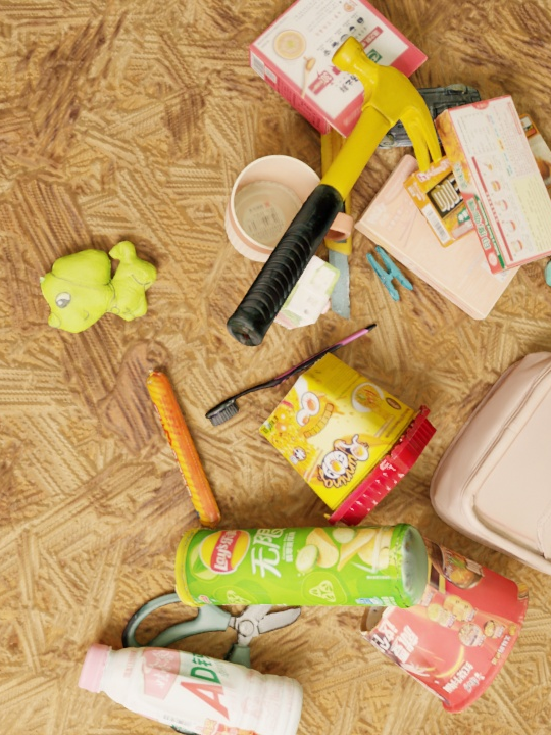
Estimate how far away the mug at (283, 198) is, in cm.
85.1
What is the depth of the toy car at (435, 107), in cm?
90.8
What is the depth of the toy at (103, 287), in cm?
86.2
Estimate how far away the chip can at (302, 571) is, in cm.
81.9
